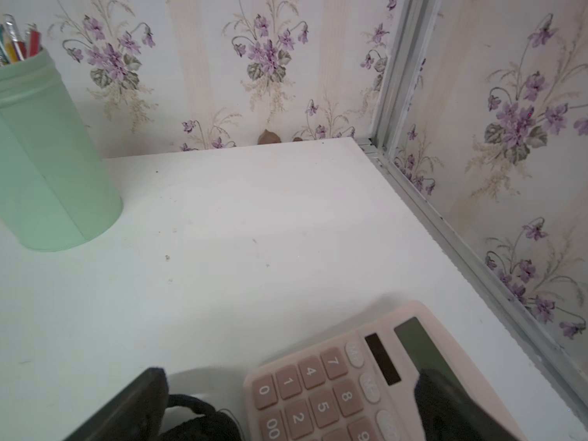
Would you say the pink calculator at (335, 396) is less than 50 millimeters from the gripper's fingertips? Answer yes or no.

No

